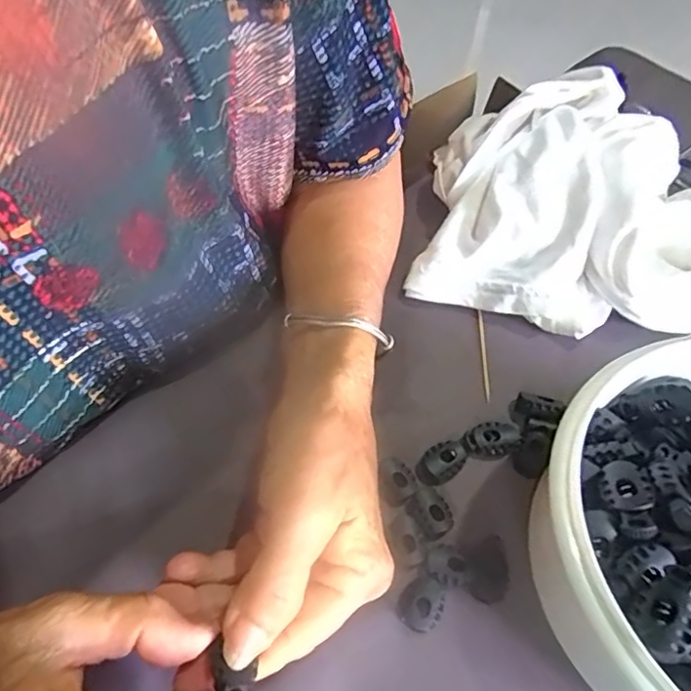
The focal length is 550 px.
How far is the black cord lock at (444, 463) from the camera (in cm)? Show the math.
Edges: (420, 480), (462, 445)
Real span ≈ 2.7 cm
Apparent span = √((462 − 420)² + (480 − 445)²) = 55 px
Distance from the camera = focal length × real span / apparent span = 550 × 2.7 / 55 = 27.0 cm
